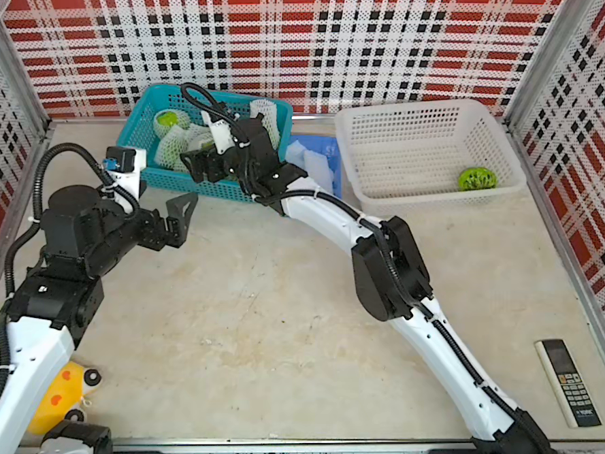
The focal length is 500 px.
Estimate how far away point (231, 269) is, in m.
0.98
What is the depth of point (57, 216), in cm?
55.1
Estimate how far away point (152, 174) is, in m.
1.04
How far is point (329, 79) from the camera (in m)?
1.22
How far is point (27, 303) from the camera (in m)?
0.54
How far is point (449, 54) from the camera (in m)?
1.15
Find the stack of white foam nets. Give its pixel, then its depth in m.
(314, 164), 1.099 m
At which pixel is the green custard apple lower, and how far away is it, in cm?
(471, 178), 103.1 cm
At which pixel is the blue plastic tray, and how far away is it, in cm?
(323, 144), 113.5 cm
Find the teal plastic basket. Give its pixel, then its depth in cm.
(141, 104), 113.8 cm
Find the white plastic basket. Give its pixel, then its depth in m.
(414, 154), 1.150 m
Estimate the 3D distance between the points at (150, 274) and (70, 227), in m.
0.45
